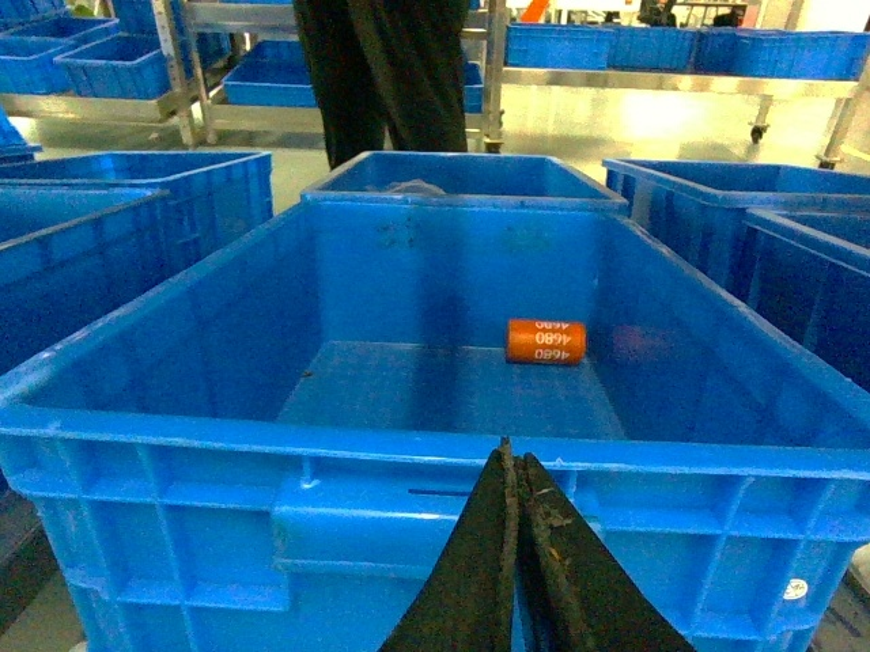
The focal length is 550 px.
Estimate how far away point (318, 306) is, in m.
0.571
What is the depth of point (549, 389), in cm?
52.4
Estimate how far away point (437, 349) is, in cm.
58.8
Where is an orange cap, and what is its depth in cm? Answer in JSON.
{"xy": [538, 342], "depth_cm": 54.7}
